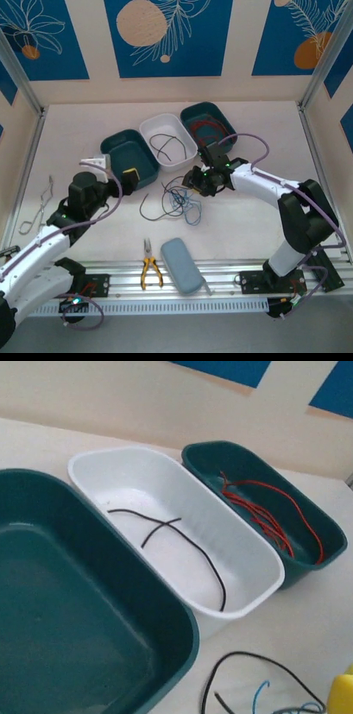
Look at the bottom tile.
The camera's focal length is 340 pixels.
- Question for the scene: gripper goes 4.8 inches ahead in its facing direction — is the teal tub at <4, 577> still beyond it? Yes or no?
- Yes.
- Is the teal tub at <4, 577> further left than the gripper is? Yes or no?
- Yes.
